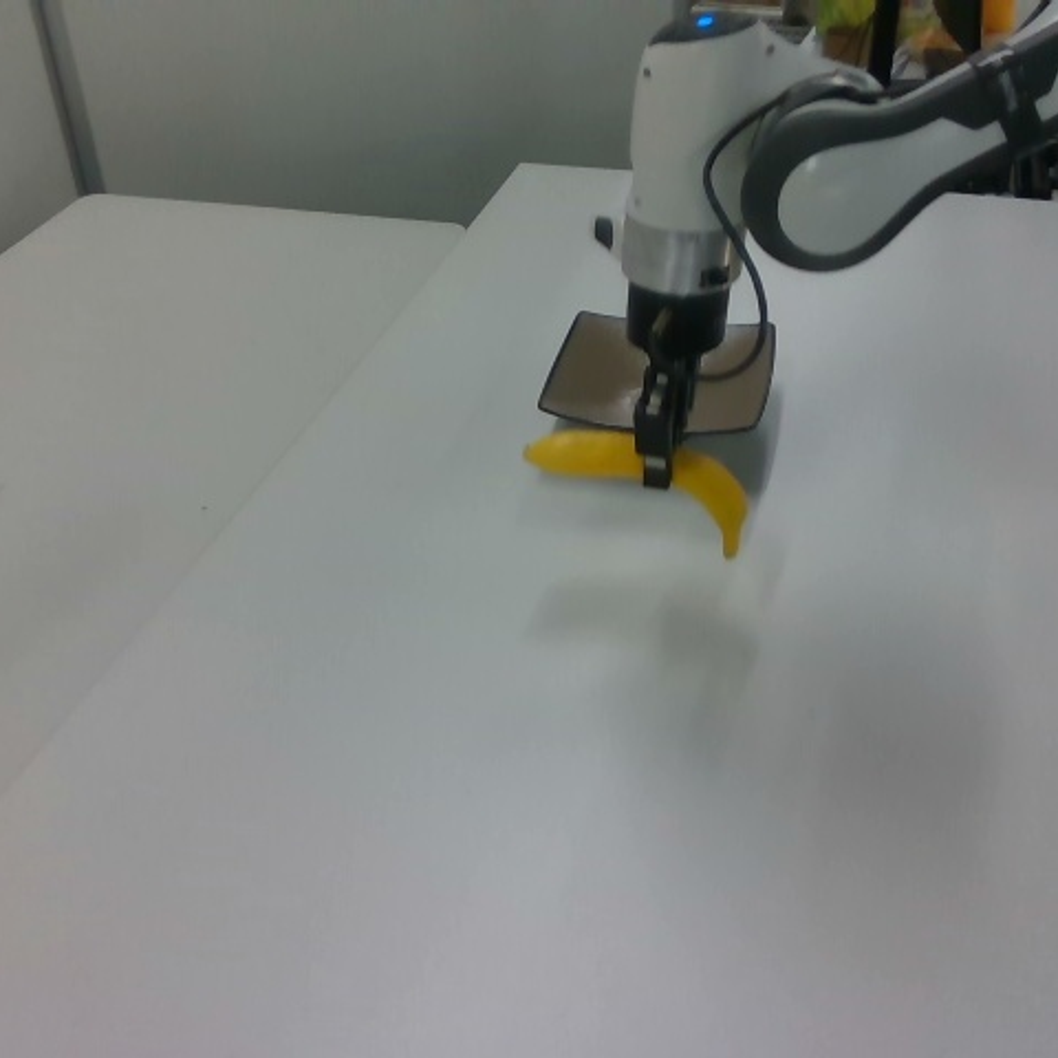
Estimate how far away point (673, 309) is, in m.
0.981
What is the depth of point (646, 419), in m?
1.003
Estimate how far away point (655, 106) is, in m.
0.898
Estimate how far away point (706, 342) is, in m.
0.994
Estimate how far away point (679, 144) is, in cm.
90.0
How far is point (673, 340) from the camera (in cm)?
98.9
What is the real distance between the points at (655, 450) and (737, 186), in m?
0.210
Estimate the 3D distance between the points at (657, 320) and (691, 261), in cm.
5.6
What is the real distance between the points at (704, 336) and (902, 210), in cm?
19.6
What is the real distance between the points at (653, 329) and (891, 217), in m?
0.210
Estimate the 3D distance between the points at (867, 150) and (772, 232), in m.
0.073
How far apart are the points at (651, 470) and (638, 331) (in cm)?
12.2
